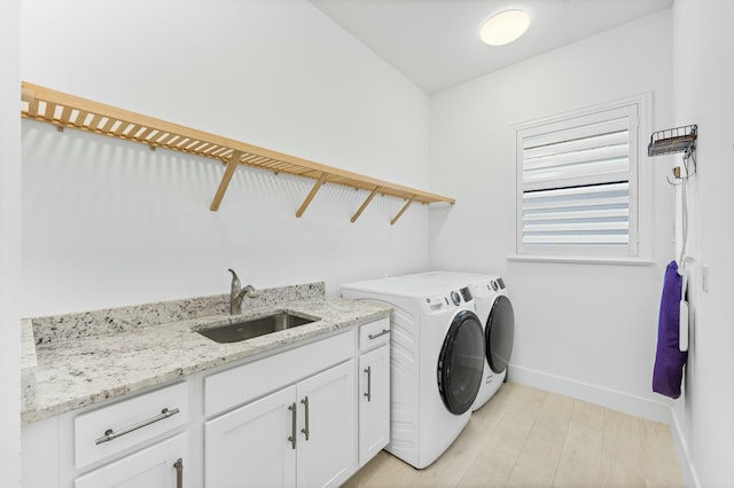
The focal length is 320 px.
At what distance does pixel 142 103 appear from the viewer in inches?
55.4

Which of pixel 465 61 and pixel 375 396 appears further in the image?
pixel 465 61

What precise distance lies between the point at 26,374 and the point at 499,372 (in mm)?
2627

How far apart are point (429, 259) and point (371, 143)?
136cm

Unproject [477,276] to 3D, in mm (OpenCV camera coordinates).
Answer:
(940, 278, 2678)

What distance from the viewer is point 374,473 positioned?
170 centimetres

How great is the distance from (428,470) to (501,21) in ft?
9.52

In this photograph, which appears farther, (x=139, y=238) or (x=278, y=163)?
(x=278, y=163)

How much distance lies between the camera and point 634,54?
7.32 feet

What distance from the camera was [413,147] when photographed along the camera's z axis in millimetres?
3133

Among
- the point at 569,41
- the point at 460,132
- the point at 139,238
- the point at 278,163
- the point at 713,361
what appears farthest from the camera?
the point at 460,132

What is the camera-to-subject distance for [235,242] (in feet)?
5.69

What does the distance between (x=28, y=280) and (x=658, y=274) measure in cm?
338

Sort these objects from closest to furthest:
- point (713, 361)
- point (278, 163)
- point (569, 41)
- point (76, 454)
1. point (76, 454)
2. point (713, 361)
3. point (278, 163)
4. point (569, 41)

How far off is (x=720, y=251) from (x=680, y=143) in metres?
0.67

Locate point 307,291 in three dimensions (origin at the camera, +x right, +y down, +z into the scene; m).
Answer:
(-0.39, 0.31, 2.07)

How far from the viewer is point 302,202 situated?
6.77ft

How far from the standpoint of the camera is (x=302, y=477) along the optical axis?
1.33 metres

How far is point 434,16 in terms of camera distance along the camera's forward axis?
222 cm

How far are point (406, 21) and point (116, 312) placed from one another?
8.23ft

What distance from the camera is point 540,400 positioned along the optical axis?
245cm

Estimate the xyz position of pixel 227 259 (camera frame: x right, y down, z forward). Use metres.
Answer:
(-0.75, 0.08, 1.70)

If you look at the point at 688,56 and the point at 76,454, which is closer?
the point at 76,454
